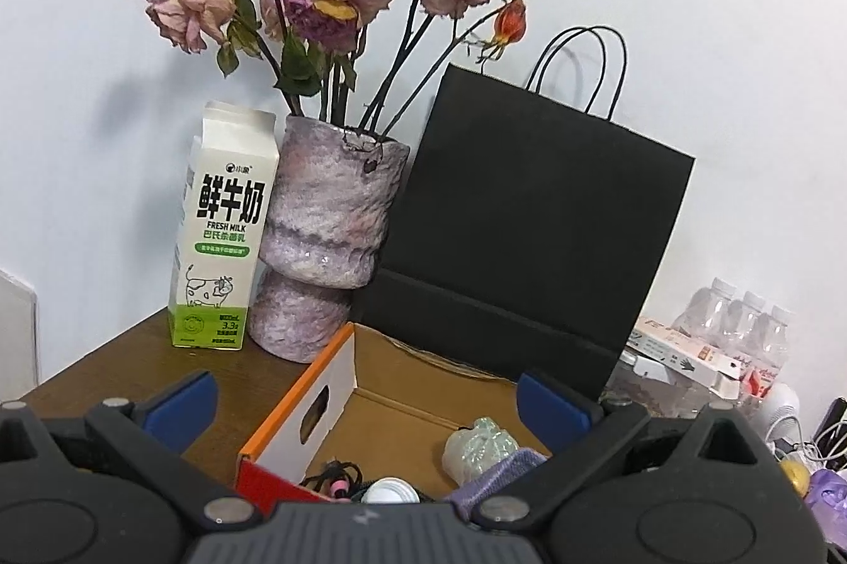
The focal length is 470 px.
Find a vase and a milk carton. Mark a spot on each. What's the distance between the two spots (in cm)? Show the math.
Vase: pixel (337, 177), depth ≈ 41.2 cm
Milk carton: pixel (235, 155), depth ≈ 39.2 cm
Gap across the image ≈ 9.0 cm
Depth gap = 41.2 - 39.2 = 2.0 cm
Straight-line distance = sqrt(gap across the image^2 + depth gap^2) = sqrt(9.0^2 + 2.0^2) = 9.2 cm
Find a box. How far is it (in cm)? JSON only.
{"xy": [378, 405], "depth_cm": 44.1}
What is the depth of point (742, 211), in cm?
45.4
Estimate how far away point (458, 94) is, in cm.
40.1
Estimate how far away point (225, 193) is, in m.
0.399
